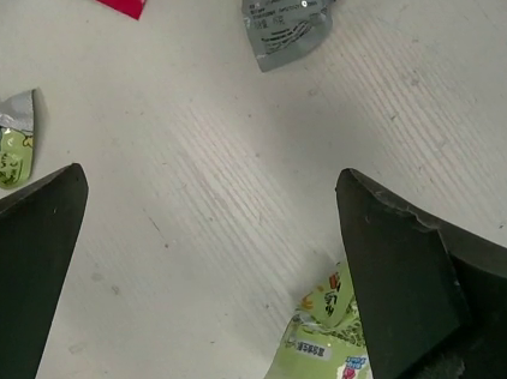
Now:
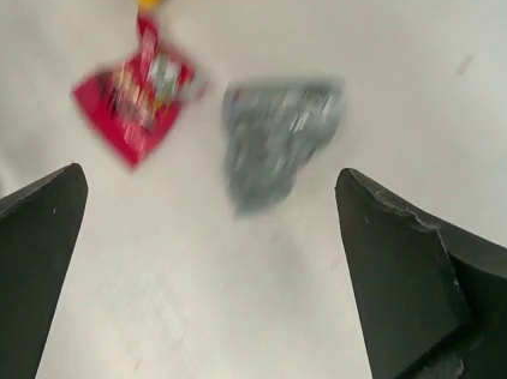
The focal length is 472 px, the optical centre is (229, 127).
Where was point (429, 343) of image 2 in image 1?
on the gripper
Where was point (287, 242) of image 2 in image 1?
[329, 95]
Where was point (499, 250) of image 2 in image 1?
on the gripper
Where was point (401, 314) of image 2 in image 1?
on the gripper
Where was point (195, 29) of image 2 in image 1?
out of view
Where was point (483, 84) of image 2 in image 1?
out of view
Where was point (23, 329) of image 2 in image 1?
on the gripper
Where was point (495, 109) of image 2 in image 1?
out of view
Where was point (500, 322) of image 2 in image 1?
on the gripper
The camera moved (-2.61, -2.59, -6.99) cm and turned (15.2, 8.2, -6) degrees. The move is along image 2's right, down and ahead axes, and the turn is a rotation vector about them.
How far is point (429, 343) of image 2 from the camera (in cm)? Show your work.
In image 1: it moves with the camera, so can't triangulate
Depth by eye ≈ 8.3 cm
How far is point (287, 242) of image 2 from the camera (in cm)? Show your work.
In image 1: (329, 95)
Lens distortion: small
Without the rotation = (329, 95) rotated by (-15.2, -8.2, 6) degrees = (257, 228)
Disparity in x = 257 - 287 = -30 px
Pixels from centre = 257 - 229 = 28 px
Depth = (focal length × move right - pixels from centre × move ahead) / disparity = (472 × (-2.61) - 28 × (-6.99)) / (-30) = (-1231.92 - (-195.72)) / (-30) = -1036.2 / (-30) = 34.5 cm
